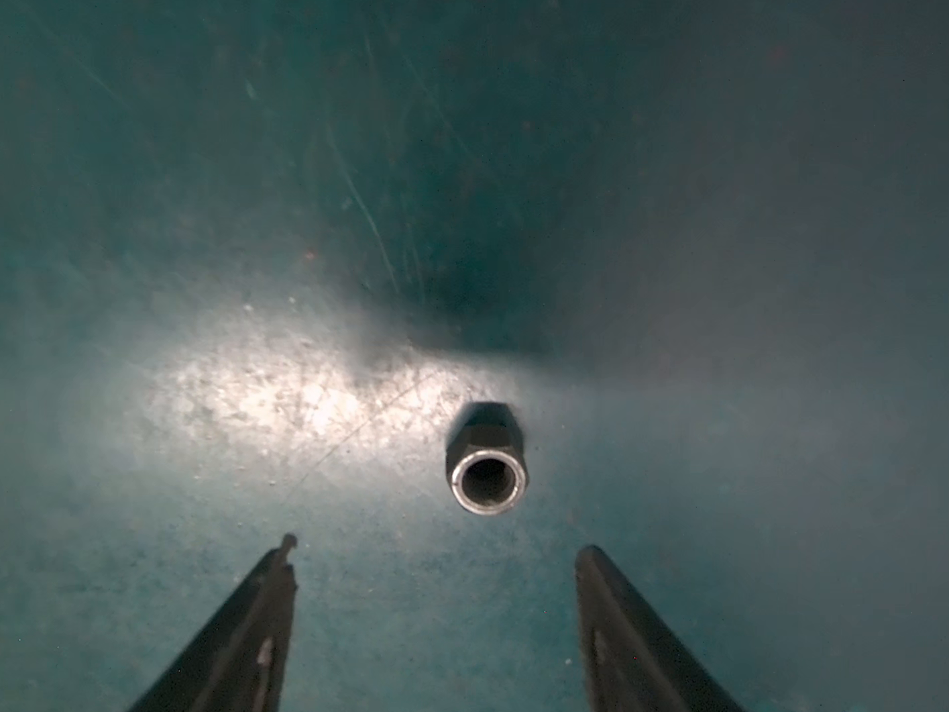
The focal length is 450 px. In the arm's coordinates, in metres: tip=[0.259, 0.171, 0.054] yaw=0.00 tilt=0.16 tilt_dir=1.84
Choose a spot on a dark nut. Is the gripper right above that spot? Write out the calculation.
Dark nut: pixel (485, 457)
Where the gripper would land: (433, 447)
Offset right in the picture ≈ 0.015 m
Offset up in the picture ≈ 0.006 m (as if seen from straight overhead; perspective puts the point's pixel below the landing spot)
Picture right, in the arm's axes = (cos(yaw), sin(yaw)) = (cos(0.00), sin(0.00)) = (1.000, 0.000)
Picture up, in the arm's axes = (-sin(yaw), cos(yaw)) = (0.000, 1.000)
Move = offset right · picture right + offset up · picture up = 0.015 · (1.000, 0.000) + 0.006 · (0.000, 1.000) = (0.015, 0.006) m
Target = tip + move = (0.259, 0.171) + (0.015, 0.006) = (0.274, 0.177) m
Length of the move = √(0.015² + 0.006²) = 0.016 m
Lined up (within 0.02 m)? 0.016 < 0.02, so yes
